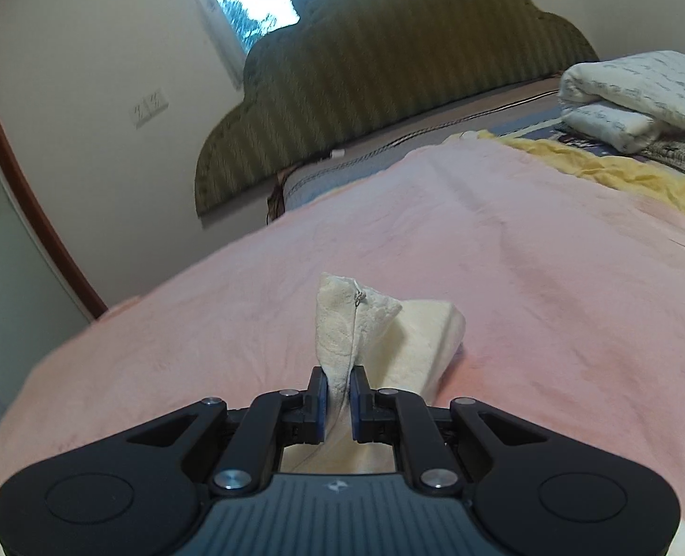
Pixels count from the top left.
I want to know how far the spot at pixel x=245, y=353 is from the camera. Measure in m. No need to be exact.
roughly 0.35 m
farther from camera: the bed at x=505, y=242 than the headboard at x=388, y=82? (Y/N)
N
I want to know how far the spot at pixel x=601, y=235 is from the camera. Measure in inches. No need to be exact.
roughly 11 in
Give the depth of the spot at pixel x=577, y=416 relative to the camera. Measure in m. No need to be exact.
roughly 0.16 m
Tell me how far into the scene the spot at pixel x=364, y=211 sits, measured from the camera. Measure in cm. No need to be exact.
roughly 53 cm
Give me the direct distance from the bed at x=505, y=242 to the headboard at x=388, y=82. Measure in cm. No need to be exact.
roughly 133 cm
